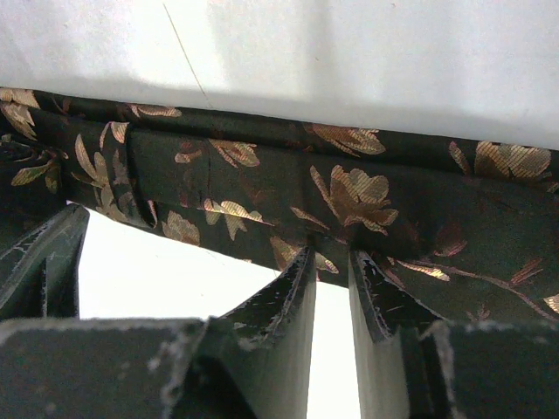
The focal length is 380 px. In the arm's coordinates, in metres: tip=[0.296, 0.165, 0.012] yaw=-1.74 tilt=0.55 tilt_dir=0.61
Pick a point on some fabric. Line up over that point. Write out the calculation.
Fabric: at (500, 226)
Where the gripper would land: (330, 255)
Offset right in the image ~ 0.057 m
Offset up in the image ~ 0.029 m
Image right, in the arm's axes = (cos(yaw), sin(yaw)) = (cos(-1.74), sin(-1.74)) = (-0.168, -0.986)
Image up, in the arm's axes = (-sin(yaw), cos(yaw)) = (0.986, -0.168)
Move = offset right * image right + offset up * image up = 0.057 * (-0.168, -0.986) + 0.029 * (0.986, -0.168) = (0.019, -0.061) m
New position = tip + move = (0.296, 0.165) + (0.019, -0.061) = (0.315, 0.104) m
Length of the move = sqrt(0.019**2 + (-0.061)**2) = 0.064 m
Already lined up (within 0.02 m)? 0.064 >= 0.02, so no
